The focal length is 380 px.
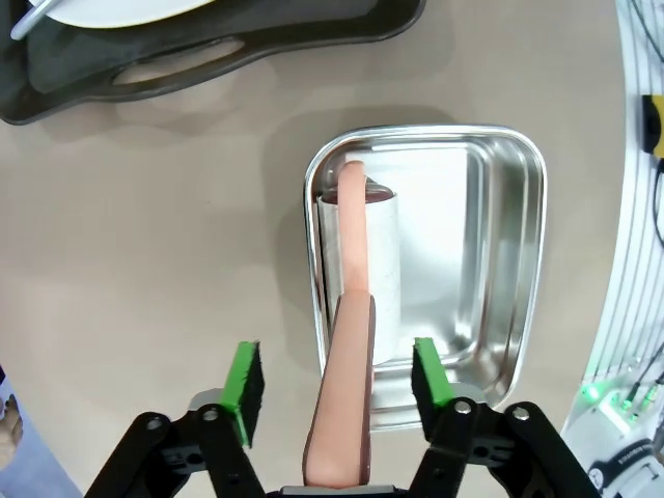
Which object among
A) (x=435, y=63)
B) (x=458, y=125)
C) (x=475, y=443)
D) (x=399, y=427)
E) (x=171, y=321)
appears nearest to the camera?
(x=475, y=443)

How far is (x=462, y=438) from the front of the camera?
0.085 meters

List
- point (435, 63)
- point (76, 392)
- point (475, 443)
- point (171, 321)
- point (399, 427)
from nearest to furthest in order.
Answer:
point (475, 443)
point (435, 63)
point (399, 427)
point (171, 321)
point (76, 392)

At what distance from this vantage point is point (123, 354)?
27.0 centimetres

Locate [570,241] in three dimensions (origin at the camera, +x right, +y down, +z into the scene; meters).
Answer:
(0.181, -0.011, 0.246)

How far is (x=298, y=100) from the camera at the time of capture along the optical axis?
21.1 cm

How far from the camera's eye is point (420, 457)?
32.0 centimetres

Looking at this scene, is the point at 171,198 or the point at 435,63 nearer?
the point at 435,63

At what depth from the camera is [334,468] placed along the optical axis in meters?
0.089

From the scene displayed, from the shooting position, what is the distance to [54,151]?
21.2cm

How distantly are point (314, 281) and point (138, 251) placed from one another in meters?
0.136

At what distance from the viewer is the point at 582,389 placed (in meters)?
0.488

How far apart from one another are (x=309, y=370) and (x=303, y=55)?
0.220 m

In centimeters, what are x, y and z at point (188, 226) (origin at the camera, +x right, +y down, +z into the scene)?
(-9.4, -1.9, 23.6)

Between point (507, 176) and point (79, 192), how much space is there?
285 mm

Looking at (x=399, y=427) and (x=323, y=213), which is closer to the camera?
(x=323, y=213)

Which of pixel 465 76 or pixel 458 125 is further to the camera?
pixel 465 76

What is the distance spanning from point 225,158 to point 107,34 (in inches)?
4.84

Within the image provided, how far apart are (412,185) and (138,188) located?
17.8 centimetres

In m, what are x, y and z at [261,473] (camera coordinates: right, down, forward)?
(-0.067, 0.214, 0.322)

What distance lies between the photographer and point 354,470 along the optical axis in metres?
0.090

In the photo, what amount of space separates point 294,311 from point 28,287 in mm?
233

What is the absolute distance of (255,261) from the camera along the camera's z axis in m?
0.246
